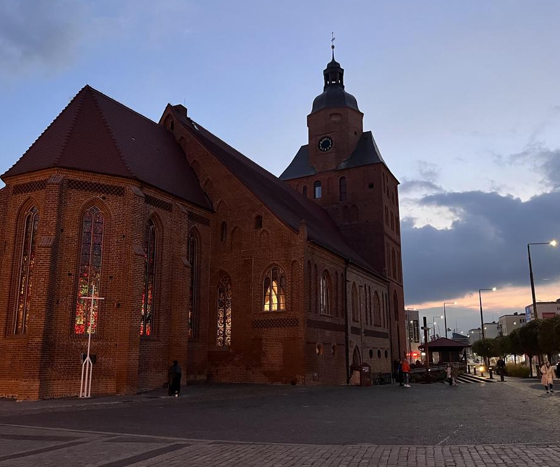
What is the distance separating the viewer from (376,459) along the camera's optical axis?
8.00m

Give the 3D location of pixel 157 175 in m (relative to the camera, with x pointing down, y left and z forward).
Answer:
(-2.90, 6.19, 26.12)

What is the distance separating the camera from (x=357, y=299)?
36874mm

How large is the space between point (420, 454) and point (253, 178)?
2746 centimetres

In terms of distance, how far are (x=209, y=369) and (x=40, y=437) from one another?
1776 cm

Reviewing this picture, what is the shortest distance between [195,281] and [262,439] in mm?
18559

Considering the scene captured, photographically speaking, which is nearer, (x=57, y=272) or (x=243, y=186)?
(x=57, y=272)

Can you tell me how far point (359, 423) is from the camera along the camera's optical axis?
12572mm

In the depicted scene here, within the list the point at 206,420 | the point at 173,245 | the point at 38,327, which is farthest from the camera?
the point at 173,245

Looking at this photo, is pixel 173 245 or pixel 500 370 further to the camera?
pixel 500 370

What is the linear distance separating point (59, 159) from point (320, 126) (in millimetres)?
30106

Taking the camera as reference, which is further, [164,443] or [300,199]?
[300,199]

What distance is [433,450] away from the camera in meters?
8.68

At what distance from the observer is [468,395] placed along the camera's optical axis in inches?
854

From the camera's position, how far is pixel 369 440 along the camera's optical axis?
10.0 m

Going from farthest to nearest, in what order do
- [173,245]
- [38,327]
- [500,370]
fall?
[500,370] → [173,245] → [38,327]

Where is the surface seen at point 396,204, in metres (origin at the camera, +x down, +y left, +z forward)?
(-2.77, -11.29, 50.65)

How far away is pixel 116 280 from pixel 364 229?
1079 inches

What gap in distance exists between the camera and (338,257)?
33302mm

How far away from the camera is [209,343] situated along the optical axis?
2856 centimetres

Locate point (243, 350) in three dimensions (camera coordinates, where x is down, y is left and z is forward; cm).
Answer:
(625, 194, 2766)

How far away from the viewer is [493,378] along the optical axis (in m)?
40.1

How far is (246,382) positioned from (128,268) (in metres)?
9.15
